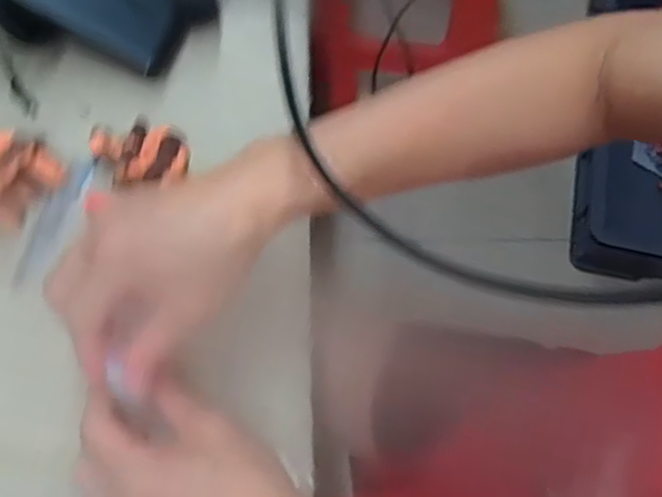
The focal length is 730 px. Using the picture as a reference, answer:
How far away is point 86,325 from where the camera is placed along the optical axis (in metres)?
0.330

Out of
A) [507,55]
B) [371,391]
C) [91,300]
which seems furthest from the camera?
[371,391]

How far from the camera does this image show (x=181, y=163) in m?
0.447

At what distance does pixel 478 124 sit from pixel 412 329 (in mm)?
267

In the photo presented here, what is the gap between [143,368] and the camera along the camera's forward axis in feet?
1.138

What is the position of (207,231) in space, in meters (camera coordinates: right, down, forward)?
(-0.056, -0.007, 0.326)

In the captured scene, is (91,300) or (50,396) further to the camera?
(50,396)

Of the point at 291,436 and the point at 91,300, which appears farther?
the point at 291,436

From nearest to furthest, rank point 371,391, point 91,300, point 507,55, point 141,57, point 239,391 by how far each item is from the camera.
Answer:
point 91,300
point 507,55
point 239,391
point 141,57
point 371,391

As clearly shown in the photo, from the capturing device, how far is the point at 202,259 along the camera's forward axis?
0.326 meters

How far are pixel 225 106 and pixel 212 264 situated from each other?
19.0 centimetres

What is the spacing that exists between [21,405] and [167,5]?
282 millimetres

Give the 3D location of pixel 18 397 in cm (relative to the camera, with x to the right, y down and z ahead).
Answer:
(-18.1, 8.7, 41.1)

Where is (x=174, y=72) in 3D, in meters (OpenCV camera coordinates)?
(-0.110, -0.123, 0.491)

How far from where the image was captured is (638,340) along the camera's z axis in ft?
1.944

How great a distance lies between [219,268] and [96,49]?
23.9cm

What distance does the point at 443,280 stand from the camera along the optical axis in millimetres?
623

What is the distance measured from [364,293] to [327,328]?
4.2 centimetres

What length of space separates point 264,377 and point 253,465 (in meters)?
0.073

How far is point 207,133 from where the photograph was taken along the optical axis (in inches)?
18.91

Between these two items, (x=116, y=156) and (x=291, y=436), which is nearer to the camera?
(x=291, y=436)

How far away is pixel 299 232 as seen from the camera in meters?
0.422

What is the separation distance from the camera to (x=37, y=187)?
442 mm
